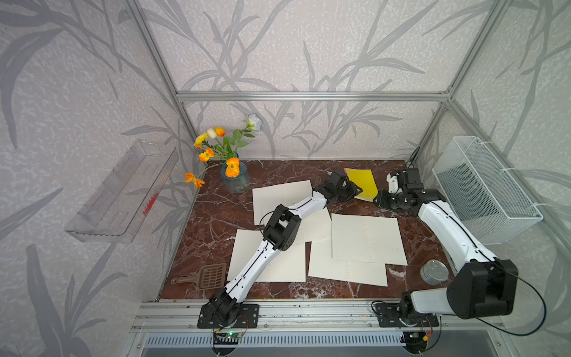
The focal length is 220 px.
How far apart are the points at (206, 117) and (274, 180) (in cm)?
45.3
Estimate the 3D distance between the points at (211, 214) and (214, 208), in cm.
3.3
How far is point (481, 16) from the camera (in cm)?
75.8
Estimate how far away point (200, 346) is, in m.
0.705
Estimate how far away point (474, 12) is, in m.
0.753
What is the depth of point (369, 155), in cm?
127.1
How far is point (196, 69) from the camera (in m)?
0.892
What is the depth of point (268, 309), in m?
0.779
